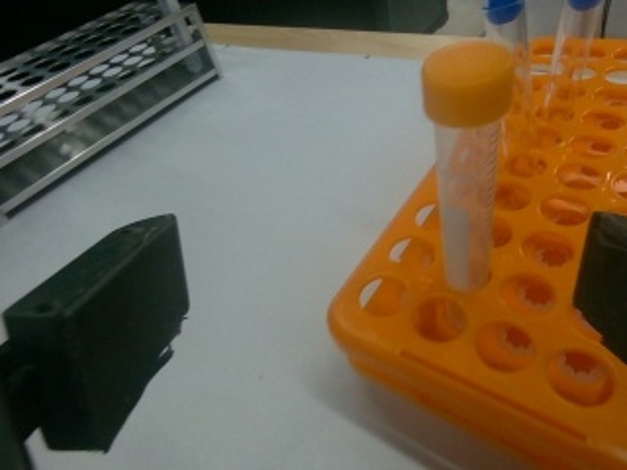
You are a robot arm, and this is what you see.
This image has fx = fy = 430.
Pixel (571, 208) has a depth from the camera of sixteen centimetres.
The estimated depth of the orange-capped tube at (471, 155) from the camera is ten centimetres.
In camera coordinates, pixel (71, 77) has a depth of thirty-five centimetres.
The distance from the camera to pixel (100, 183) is thirty-six centimetres.
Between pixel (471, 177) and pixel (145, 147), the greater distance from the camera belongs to pixel (145, 147).
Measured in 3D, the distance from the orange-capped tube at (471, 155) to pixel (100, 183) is thirty-three centimetres.
